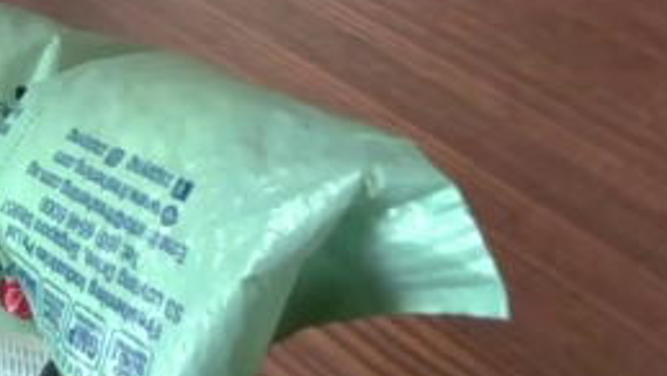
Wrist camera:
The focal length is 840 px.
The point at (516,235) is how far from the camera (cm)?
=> 24.7 cm
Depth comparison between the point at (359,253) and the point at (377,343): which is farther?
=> The point at (377,343)
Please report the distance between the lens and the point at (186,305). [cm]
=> 7.3 cm
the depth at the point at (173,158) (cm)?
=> 7.9 cm
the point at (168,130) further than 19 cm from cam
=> No
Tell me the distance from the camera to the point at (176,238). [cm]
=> 7.5 cm
